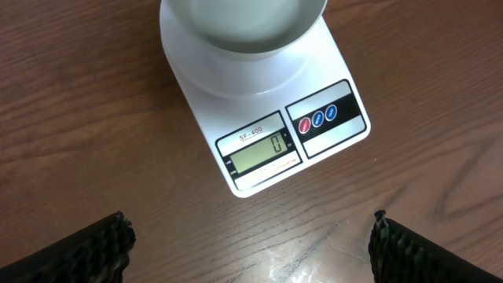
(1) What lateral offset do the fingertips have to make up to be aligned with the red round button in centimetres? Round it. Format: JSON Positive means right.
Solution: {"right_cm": 5}
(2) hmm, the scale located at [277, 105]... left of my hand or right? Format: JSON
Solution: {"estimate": "right"}
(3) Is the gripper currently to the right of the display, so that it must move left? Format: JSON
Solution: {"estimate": false}
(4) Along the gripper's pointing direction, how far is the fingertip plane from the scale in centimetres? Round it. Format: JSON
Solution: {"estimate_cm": 16}
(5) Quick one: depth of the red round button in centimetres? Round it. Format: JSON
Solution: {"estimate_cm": 24}
